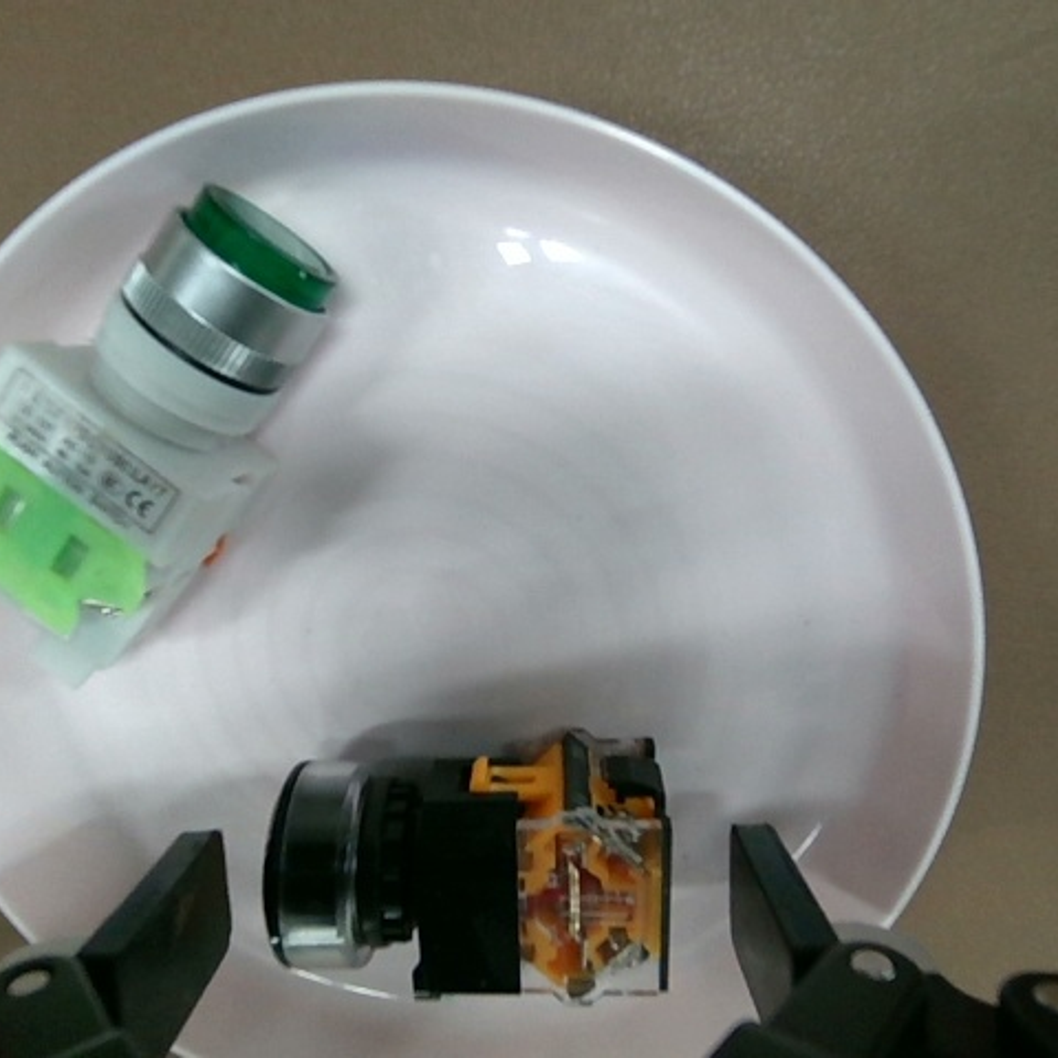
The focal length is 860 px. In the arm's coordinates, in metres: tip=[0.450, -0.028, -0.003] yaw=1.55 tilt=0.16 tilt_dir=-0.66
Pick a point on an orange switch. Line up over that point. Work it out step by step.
Orange switch: at (466, 884)
Going straight down, the gripper lands at: (477, 842)
Offset right in the image ~ 0.002 m
Offset up in the image ~ 0.008 m (as if seen from straight overhead; perspective puts the point's pixel below the landing spot)
Image right, in the arm's axes = (cos(yaw), sin(yaw)) = (cos(1.55), sin(1.55)) = (0.021, 1.000)
Image up, in the arm's axes = (-sin(yaw), cos(yaw)) = (-1.000, 0.021)
Move = offset right * image right + offset up * image up = 0.002 * (0.021, 1.000) + 0.008 * (-1.000, 0.021) = (-0.008, 0.002) m
New position = tip + move = (0.450, -0.028) + (-0.008, 0.002) = (0.442, -0.026) m
Distance to move = sqrt((-0.008)**2 + 0.002**2) = 0.008 m
Lined up to begin with (within 0.02 m)? 0.008 < 0.02, so yes
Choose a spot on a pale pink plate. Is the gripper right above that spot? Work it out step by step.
Pale pink plate: at (596, 444)
Going straight down, the gripper lands at: (477, 842)
Offset right in the image ~ 0.021 m
Offset up in the image ~ 0.076 m
Image right, in the arm's axes = (cos(yaw), sin(yaw)) = (cos(1.55), sin(1.55)) = (0.021, 1.000)
Image up, in the arm's axes = (-sin(yaw), cos(yaw)) = (-1.000, 0.021)
Move = offset right * image right + offset up * image up = 0.021 * (0.021, 1.000) + 0.076 * (-1.000, 0.021) = (-0.076, 0.023) m
New position = tip + move = (0.450, -0.028) + (-0.076, 0.023) = (0.374, -0.005) m
Distance to move = sqrt((-0.076)**2 + 0.023**2) = 0.079 m
Lined up (within 0.02 m)? 0.079 >= 0.02, so no
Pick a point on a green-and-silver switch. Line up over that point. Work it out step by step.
Green-and-silver switch: at (133, 474)
Going straight down, the gripper lands at: (477, 842)
Offset right in the image ~ -0.045 m
Offset up in the image ~ 0.076 m
Image right, in the arm's axes = (cos(yaw), sin(yaw)) = (cos(1.55), sin(1.55)) = (0.021, 1.000)
Image up, in the arm's axes = (-sin(yaw), cos(yaw)) = (-1.000, 0.021)
Move = offset right * image right + offset up * image up = -0.045 * (0.021, 1.000) + 0.076 * (-1.000, 0.021) = (-0.077, -0.043) m
New position = tip + move = (0.450, -0.028) + (-0.077, -0.043) = (0.373, -0.071) m
Distance to move = sqrt((-0.077)**2 + (-0.043)**2) = 0.088 m
Lined up to begin with (within 0.02 m)? 0.088 >= 0.02, so no
